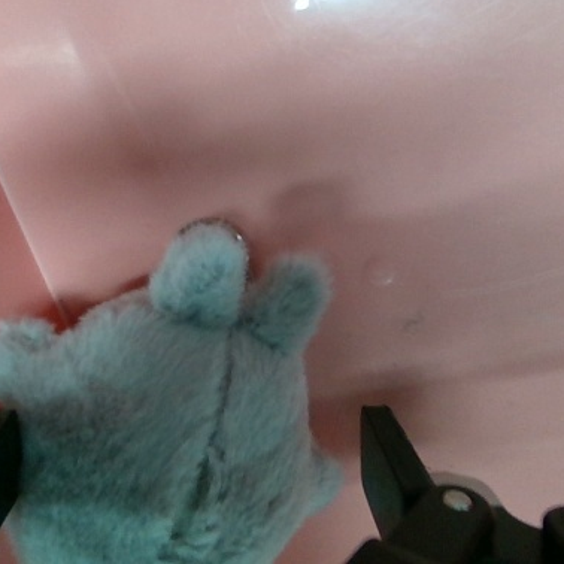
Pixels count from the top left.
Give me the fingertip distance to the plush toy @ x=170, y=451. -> Distance is 2.9 centimeters.
